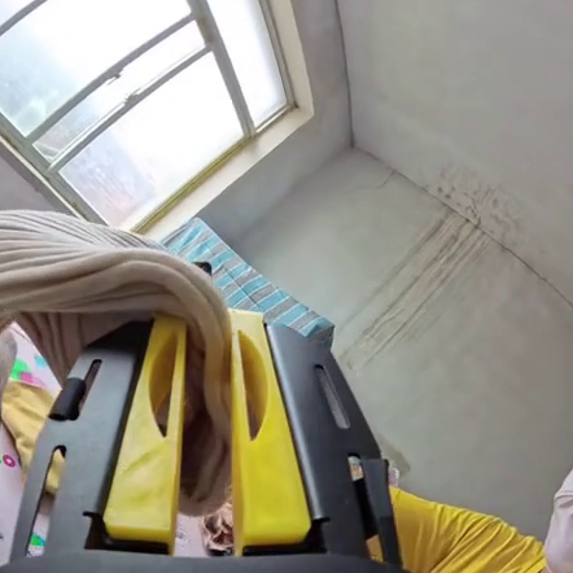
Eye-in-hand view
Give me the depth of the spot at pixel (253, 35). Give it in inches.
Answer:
Approximately 98.3 inches.
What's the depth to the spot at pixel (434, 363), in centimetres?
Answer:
Depth: 276.1 centimetres.
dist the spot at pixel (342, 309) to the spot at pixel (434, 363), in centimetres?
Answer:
They're about 86.2 centimetres apart.
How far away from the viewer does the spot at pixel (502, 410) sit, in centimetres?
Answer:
Around 251.7 centimetres.
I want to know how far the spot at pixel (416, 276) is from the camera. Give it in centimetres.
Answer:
That's 306.5 centimetres.
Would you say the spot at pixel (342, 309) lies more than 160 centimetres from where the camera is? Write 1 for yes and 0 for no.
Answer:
1
